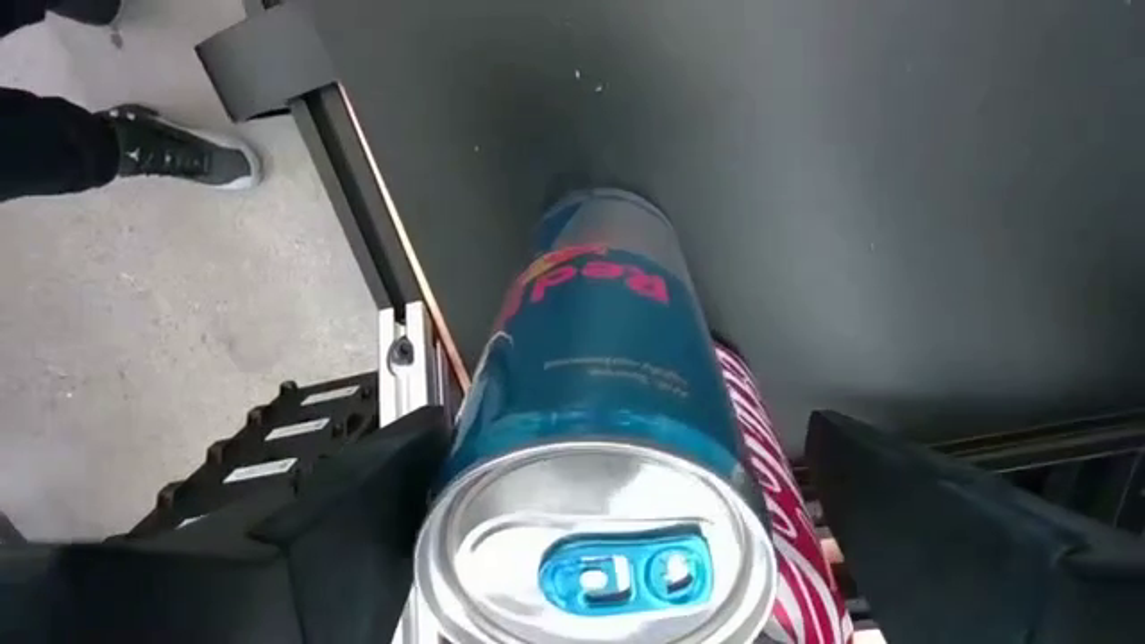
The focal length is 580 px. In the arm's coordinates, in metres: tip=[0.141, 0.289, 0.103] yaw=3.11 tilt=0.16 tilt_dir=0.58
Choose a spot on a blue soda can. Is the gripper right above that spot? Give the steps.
Blue soda can: pixel (594, 542)
Spot straight below the gripper: (628, 424)
Gap right in the picture ≈ -0.003 m
Gap up in the picture ≈ 0.006 m (as if seen from straight overhead; perspective puts the point's pixel below the landing spot)
Picture right, in the arm's axes = (cos(yaw), sin(yaw)) = (cos(3.11), sin(3.11)) = (-1.000, 0.032)
Picture up, in the arm's axes = (-sin(yaw), cos(yaw)) = (-0.032, -1.000)
Move = gap right × picture right + gap up × picture up = -0.003 × (-1.000, 0.032) + 0.006 × (-0.032, -1.000) = (0.003, -0.006) m
Target = tip + move = (0.141, 0.289) + (0.003, -0.006) = (0.144, 0.283) m
Length of the move = √(0.003² + (-0.006)²) = 0.007 m
Lined up (within 0.02 m)? 0.007 < 0.02, so yes
